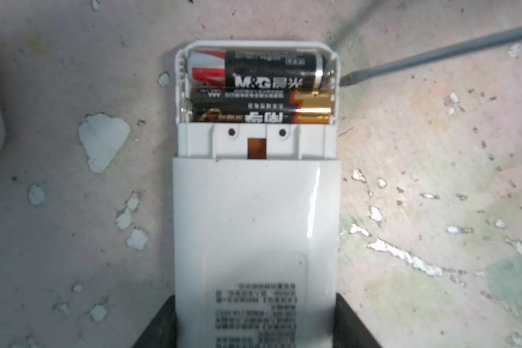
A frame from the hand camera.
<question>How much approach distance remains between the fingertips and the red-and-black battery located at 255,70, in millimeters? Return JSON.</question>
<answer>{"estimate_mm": 25}</answer>
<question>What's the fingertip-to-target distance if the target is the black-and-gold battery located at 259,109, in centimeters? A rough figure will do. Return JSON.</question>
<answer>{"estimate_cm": 7}</answer>
